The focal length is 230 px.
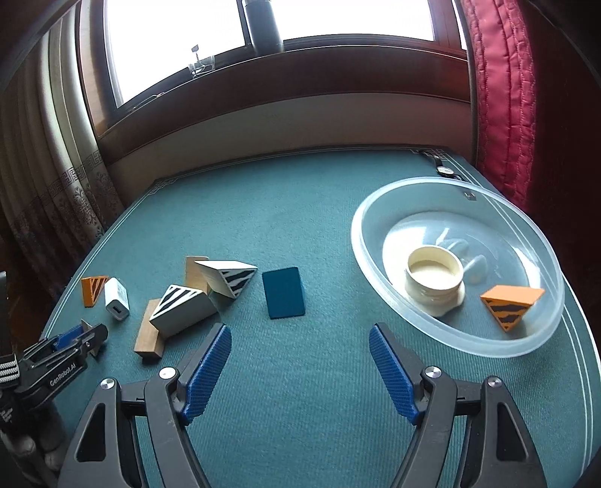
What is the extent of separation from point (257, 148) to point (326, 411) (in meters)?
0.517

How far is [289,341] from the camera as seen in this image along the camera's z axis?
164mm

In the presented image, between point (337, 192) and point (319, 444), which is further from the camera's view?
point (337, 192)

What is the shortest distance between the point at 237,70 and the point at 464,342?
561 millimetres

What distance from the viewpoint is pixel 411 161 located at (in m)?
0.360

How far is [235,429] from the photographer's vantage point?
0.119m

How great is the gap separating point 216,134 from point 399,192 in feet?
1.446

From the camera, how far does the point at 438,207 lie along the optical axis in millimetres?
243

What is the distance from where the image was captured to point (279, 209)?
29.5 centimetres

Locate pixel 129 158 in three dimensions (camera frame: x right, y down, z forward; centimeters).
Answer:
(-51.2, -31.3, 48.9)

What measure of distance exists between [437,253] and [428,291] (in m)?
0.044

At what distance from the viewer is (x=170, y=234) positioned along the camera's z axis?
0.305m

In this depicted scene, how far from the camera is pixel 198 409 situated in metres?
0.066

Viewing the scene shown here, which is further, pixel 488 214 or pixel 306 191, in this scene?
pixel 306 191

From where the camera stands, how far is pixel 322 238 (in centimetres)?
24.1

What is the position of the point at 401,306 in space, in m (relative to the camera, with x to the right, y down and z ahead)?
(0.061, 0.026, 0.132)

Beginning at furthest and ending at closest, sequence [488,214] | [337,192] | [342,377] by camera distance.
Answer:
[337,192]
[488,214]
[342,377]
